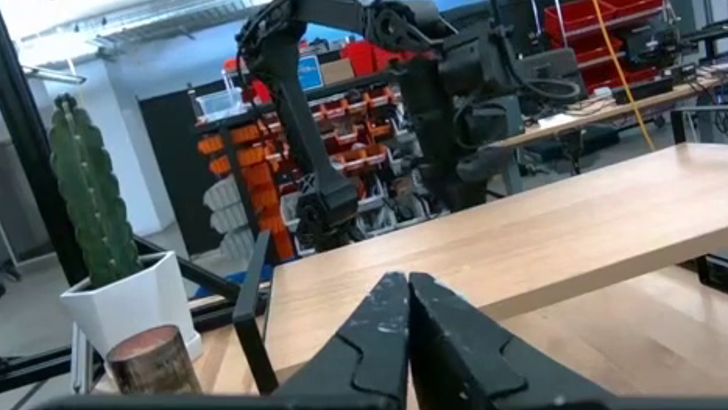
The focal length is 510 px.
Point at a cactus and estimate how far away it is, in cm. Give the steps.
Position in the image: (81, 162)
Endpoints: (59, 95), (119, 279)
Size in pixels = √((119 - 59)² + (279 - 95)²) = 194 px
Real size ≈ 23.7 cm
Depth = focal length · real size / size in pixels = 510 · 23.7 / 194 = 62.3 cm
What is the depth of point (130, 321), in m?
0.609
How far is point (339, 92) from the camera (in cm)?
239.5
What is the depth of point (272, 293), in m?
0.379
